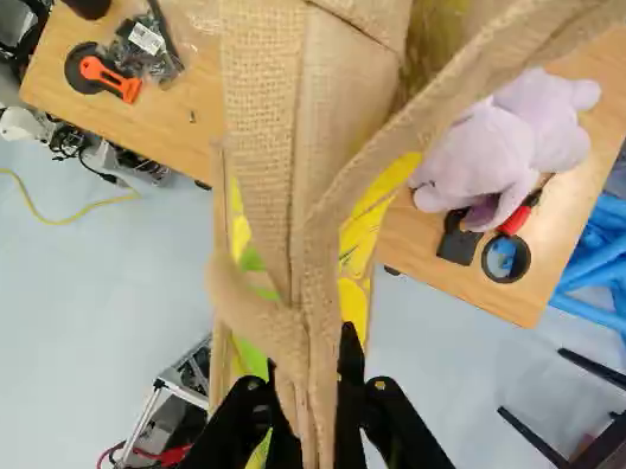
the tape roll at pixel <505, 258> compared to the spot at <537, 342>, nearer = tape roll at pixel <505, 258>
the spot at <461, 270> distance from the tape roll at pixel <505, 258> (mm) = 85
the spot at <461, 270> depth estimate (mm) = 521
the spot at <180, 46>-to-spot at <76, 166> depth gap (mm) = 696
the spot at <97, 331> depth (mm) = 1196
